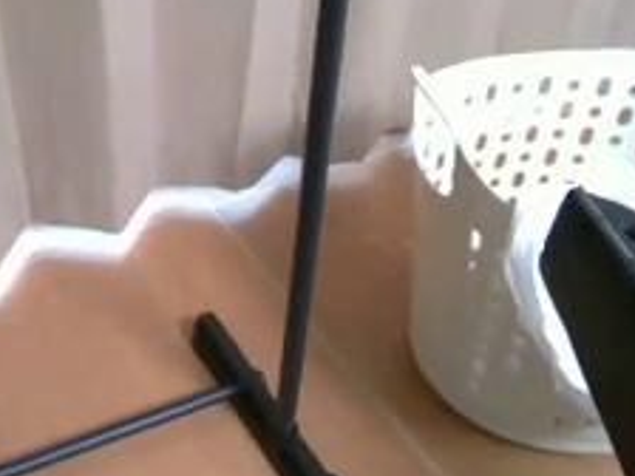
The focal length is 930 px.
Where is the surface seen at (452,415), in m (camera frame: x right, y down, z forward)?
(0.155, 0.214, 1.158)

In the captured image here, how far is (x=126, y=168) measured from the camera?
48.93 inches

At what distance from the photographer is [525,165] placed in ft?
4.138

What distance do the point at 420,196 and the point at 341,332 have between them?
27.5 centimetres

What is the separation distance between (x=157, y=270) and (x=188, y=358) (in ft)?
0.568

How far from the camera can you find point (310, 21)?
1.329 metres

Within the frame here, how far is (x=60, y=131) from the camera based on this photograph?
118.2 cm

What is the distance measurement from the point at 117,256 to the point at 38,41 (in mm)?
349

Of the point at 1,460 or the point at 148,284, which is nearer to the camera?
the point at 1,460

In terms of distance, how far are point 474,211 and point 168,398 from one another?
437 mm

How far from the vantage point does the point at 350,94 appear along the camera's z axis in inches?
56.41

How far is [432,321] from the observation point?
1.108 m

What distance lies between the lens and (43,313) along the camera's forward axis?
47.79 inches

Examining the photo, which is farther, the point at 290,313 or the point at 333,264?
the point at 333,264

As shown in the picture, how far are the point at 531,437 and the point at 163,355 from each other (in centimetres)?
44.7

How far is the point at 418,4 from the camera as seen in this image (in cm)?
141.1

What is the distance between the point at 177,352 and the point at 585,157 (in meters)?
0.568

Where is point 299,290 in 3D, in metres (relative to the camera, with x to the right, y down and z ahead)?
(-0.022, 0.051, 0.914)

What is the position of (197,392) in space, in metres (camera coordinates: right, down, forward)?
(-0.151, 0.191, 1.138)

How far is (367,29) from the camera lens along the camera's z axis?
1.371 metres
